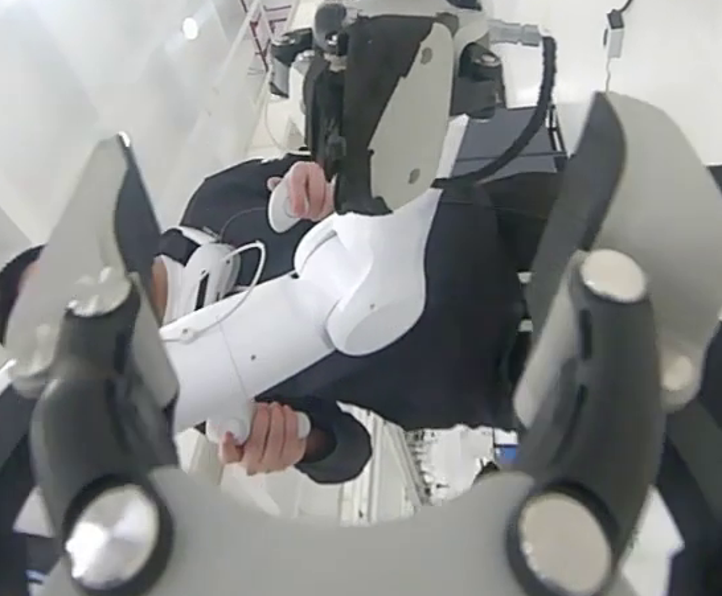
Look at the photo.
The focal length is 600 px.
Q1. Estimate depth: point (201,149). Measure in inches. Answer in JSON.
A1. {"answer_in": 222.3}

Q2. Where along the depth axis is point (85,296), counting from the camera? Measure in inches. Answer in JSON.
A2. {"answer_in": 3.4}

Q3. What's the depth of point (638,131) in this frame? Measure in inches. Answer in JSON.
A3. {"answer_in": 3.5}

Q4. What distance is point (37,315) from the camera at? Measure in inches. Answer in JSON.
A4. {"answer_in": 3.4}

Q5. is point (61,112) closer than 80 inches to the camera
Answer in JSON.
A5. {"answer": false}

